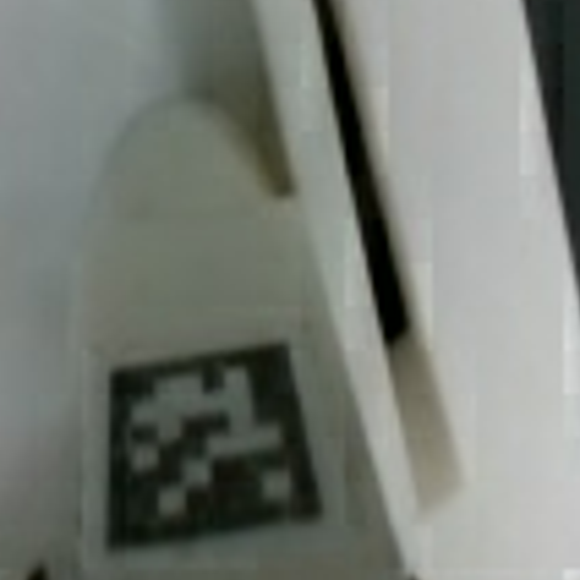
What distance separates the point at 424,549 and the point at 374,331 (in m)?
0.023

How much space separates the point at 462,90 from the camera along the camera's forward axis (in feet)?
0.397

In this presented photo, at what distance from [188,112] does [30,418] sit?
4.4 centimetres

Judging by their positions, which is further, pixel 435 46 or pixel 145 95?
pixel 145 95

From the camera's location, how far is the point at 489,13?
0.119 meters

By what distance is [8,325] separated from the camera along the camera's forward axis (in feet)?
0.483

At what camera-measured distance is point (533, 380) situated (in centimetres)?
13.3

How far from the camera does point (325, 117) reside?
0.119m

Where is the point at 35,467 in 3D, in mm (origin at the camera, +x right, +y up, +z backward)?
(-46, -18, -154)

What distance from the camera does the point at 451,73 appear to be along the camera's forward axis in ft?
0.394

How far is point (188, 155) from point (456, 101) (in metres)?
0.037

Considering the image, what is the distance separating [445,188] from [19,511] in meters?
0.084

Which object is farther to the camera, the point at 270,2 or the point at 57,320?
the point at 57,320

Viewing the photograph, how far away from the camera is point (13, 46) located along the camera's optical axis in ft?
0.448

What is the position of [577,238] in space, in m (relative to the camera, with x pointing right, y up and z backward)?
(0.050, 0.005, -0.160)

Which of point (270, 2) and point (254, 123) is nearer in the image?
point (270, 2)

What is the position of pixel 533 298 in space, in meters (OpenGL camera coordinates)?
(0.034, -0.001, -0.130)

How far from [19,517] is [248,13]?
67mm

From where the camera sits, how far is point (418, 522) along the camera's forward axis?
0.135 metres

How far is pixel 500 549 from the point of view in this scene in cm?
13.9
